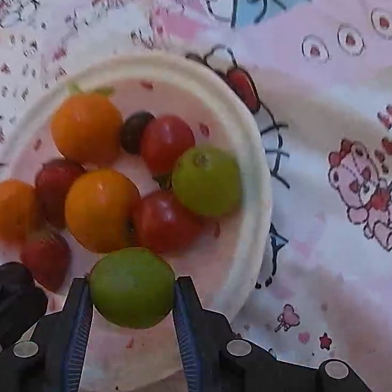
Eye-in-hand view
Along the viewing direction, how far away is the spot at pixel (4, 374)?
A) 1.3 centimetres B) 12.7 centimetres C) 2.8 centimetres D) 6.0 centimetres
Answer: D)
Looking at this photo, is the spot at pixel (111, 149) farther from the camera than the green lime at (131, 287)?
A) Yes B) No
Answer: A)
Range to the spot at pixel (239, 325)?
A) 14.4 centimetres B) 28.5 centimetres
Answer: A)
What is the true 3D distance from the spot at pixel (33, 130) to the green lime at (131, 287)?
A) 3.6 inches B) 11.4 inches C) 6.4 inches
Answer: C)
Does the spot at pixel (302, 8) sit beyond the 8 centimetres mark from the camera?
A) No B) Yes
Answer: B)
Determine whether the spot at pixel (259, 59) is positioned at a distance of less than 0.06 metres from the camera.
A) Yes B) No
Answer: B)
